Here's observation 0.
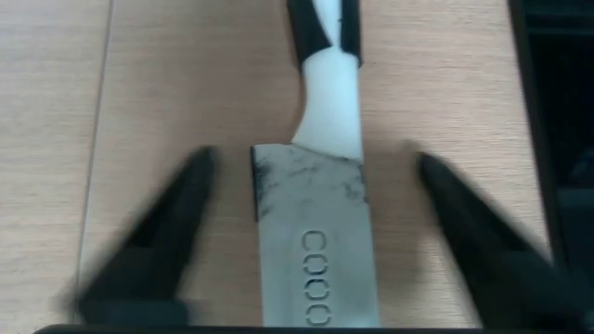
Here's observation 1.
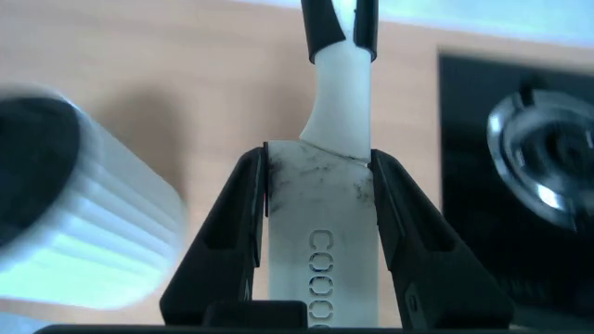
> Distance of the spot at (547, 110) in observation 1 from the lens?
0.467 m
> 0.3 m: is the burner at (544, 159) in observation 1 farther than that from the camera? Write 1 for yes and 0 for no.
1
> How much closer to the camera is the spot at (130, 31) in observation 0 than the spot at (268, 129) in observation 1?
0.339 m
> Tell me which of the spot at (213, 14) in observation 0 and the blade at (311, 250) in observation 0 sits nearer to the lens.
the blade at (311, 250) in observation 0
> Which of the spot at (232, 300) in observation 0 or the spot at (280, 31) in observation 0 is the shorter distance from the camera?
the spot at (232, 300) in observation 0
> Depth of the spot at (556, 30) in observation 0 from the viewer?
0.155 m
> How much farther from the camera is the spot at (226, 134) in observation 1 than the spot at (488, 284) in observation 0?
0.404 m
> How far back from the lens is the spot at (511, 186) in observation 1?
0.431 m
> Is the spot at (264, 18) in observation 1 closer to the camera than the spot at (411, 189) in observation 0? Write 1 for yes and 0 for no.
0
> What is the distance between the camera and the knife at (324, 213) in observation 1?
0.140 m
